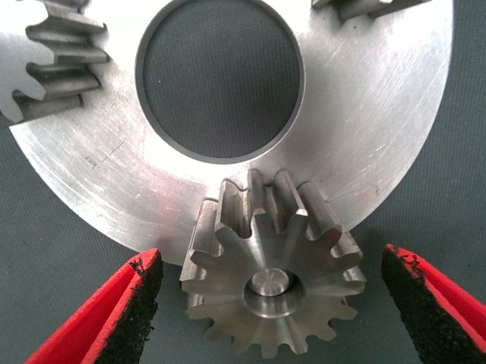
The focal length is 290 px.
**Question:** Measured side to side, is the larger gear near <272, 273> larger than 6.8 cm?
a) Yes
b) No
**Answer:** b) No

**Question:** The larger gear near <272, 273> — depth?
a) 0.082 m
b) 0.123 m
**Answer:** a) 0.082 m

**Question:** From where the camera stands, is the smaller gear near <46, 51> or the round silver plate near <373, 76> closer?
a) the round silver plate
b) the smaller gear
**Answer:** b) the smaller gear

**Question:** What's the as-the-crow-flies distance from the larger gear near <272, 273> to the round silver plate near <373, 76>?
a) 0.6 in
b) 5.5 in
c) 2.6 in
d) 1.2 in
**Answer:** c) 2.6 in

